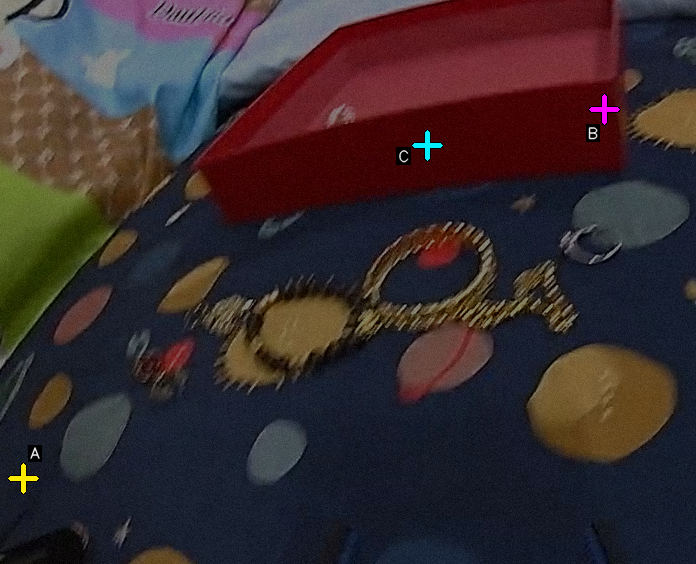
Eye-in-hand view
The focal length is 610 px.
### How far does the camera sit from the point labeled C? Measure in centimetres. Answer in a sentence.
Seen from the camera, the point labeled C lies at a depth of 30.0cm.

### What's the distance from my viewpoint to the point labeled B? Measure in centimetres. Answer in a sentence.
The distance between the lens and the point labeled B is 25.3cm.

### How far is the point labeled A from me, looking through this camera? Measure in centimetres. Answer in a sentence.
Seen from the camera, the point labeled A lies at a depth of 28.6cm.

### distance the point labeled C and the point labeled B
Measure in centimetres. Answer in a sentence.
The 3D distance between the point labeled C and the point labeled B comes to 8.8cm.

